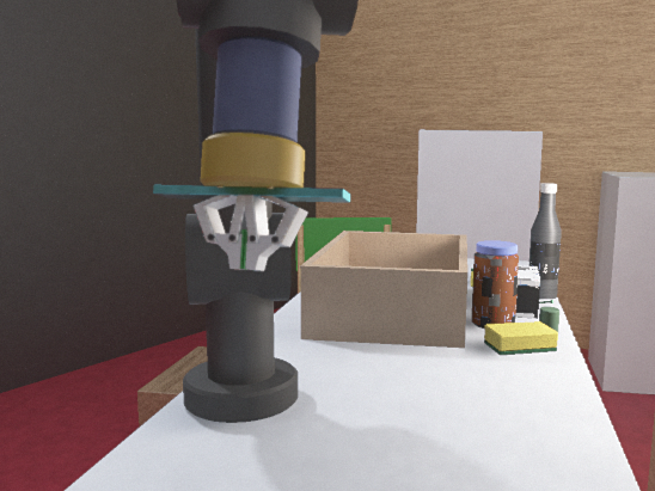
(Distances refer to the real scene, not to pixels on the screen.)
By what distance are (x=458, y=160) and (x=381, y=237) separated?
1580mm

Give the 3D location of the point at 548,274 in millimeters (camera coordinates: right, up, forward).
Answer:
(441, -58, 1276)

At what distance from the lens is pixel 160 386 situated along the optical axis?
2511mm

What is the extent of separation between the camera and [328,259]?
3.831ft

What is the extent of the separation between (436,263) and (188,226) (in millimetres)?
723

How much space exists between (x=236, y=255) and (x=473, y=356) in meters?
0.615

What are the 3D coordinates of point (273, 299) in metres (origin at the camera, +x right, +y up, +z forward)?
(-0.064, -0.064, 0.776)

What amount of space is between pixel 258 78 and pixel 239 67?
0.014m

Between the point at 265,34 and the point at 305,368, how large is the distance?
0.586 meters

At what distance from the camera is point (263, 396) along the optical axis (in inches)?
29.48

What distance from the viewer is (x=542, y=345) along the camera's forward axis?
96.7 cm

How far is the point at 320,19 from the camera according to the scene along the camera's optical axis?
1.452 feet

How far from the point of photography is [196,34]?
2.367 ft

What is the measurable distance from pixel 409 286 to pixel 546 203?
437 millimetres

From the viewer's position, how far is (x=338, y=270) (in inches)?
39.96

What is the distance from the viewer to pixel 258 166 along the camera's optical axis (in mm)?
409

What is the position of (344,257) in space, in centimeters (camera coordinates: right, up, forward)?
(3.6, -2.5, 133.5)

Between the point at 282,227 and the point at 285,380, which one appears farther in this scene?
the point at 285,380

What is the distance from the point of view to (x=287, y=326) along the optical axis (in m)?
1.116
